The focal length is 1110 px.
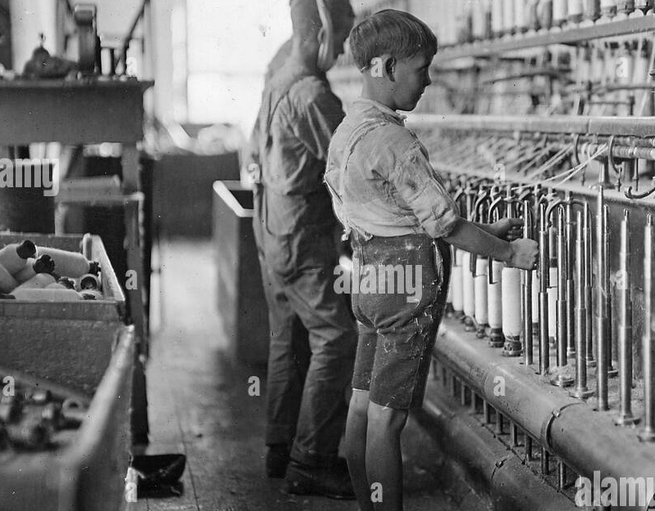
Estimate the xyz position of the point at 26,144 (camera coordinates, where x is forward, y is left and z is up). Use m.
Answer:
(3.98, 1.06, 0.39)

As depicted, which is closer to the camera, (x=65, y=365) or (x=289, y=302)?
(x=65, y=365)

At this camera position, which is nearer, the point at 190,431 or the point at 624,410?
the point at 624,410

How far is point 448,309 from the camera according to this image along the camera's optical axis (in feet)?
13.2

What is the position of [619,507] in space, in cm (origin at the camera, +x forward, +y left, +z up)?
(226, -61, -52)

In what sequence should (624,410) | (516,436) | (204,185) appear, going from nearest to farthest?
(624,410) < (516,436) < (204,185)

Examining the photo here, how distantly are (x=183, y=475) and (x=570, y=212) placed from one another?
5.41 ft

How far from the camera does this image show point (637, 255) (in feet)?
9.05

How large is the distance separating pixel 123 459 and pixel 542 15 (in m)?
2.71

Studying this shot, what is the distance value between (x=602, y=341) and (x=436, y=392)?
153cm

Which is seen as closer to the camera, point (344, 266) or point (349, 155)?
point (349, 155)

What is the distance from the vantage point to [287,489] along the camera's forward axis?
11.8ft

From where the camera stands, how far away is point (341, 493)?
3.49 meters

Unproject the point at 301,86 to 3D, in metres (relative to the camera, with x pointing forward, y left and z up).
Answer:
(3.58, 0.08, 0.54)

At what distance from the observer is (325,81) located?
3.63 metres

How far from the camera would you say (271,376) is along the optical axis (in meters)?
3.84

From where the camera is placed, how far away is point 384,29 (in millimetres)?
2692

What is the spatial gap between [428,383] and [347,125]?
1770 millimetres

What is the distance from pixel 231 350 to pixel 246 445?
150 centimetres

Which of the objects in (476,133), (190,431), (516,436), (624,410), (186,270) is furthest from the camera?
(186,270)

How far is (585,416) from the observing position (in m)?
2.61

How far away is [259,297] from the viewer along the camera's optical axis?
5.32 metres

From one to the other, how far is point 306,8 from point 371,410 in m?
1.47
